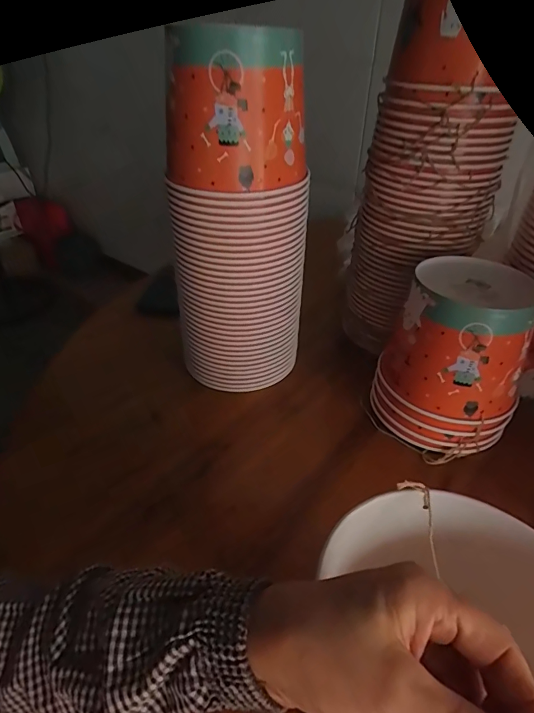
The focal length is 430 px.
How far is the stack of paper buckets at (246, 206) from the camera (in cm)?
50.4
